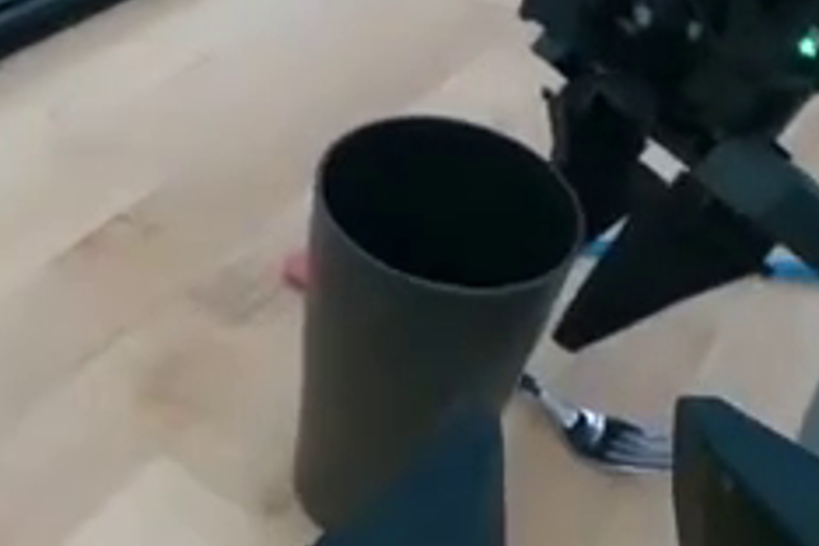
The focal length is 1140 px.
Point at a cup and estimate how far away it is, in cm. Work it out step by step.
Location: (435, 313)
Endpoints: (307, 313), (536, 338)
Apparent span = sqrt((536 - 307)**2 + (338 - 313)**2) = 230 px
Physical span ~ 6.4 cm
Depth = focal length * physical span / apparent span = 1140 * 6.4 / 230 = 31.7 cm
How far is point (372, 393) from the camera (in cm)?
32.4
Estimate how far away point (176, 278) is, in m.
0.453
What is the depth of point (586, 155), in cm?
43.7
